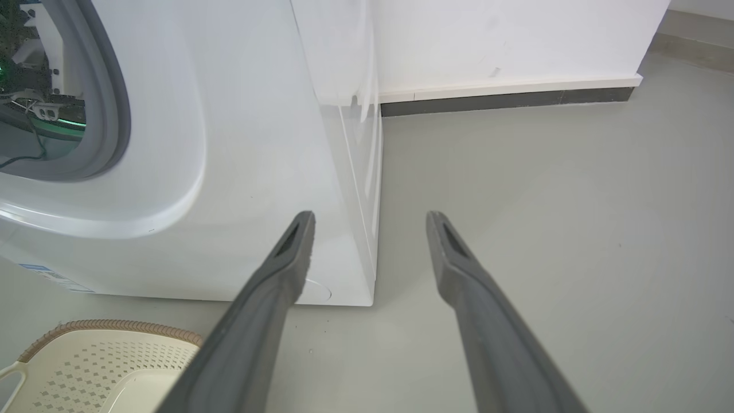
| the point at [105, 100] / the point at [305, 139] distance (inches) | 6.4 |
| the point at [493, 207] distance from viewpoint (inches) | 22.8 |
| camera range to the point at [172, 97] (inches) | 8.2 |
